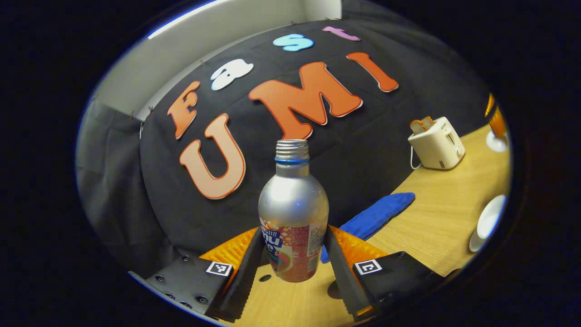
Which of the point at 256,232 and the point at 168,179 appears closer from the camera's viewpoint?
the point at 256,232

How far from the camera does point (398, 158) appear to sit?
411 millimetres

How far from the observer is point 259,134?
439 millimetres

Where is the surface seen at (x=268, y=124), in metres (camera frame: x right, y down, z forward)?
(-0.072, -0.148, 0.443)

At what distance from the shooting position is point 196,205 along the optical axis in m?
0.41

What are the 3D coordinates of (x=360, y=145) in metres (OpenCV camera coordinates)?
(0.230, -0.075, 0.435)

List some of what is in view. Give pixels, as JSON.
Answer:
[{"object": "wooden table", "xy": [435, 213]}, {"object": "silver water bottle", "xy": [293, 204]}, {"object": "white teacup", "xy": [491, 218]}]

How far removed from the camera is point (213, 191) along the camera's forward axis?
419mm

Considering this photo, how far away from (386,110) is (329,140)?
10.03 inches

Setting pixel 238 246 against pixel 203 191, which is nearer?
pixel 238 246

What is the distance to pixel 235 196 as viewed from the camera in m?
0.42

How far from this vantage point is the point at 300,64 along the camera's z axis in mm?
452

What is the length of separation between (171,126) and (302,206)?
2.160ft

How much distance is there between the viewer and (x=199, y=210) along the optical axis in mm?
413

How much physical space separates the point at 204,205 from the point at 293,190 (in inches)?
17.88

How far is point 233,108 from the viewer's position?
0.44 meters

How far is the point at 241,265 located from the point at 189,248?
58.9 centimetres
